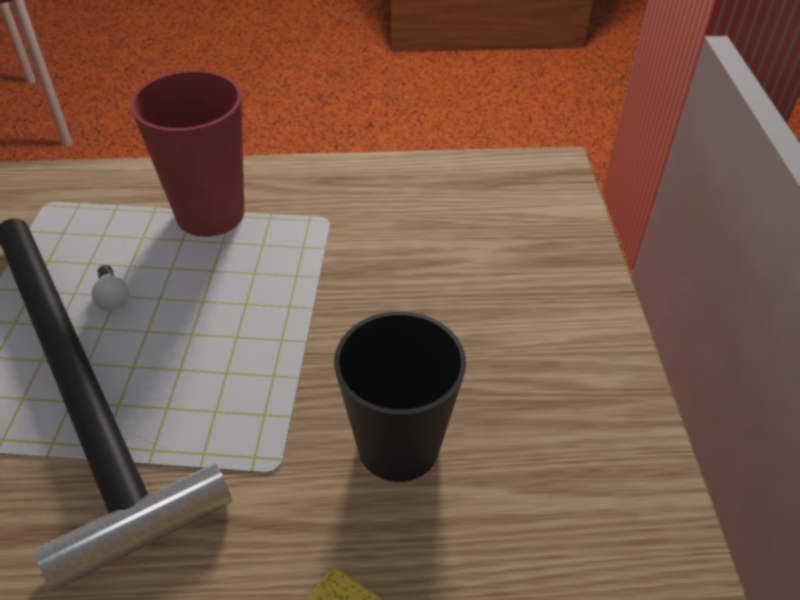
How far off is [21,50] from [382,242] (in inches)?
85.75

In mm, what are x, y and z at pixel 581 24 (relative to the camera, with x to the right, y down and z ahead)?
(588, -892, 2605)

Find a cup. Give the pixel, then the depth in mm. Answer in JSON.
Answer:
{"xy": [197, 152], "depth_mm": 602}

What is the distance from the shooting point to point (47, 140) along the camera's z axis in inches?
89.97

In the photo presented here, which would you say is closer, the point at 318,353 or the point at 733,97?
the point at 318,353

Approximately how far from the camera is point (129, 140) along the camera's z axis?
2289 millimetres

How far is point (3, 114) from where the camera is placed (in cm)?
237.2

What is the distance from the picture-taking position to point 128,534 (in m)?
0.47

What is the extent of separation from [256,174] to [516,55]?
81.98 inches

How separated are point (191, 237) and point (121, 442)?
0.22 meters

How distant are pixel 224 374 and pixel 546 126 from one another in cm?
195.1

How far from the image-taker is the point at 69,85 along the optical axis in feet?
8.15

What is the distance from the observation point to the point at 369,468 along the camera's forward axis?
20.44 inches

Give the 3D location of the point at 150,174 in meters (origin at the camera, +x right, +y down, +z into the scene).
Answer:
(-0.228, -0.115, 0.735)

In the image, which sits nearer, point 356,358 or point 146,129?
point 356,358

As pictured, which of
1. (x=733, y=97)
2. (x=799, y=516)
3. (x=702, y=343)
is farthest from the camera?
(x=702, y=343)

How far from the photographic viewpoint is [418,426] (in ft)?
1.51

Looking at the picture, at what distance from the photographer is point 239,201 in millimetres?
670
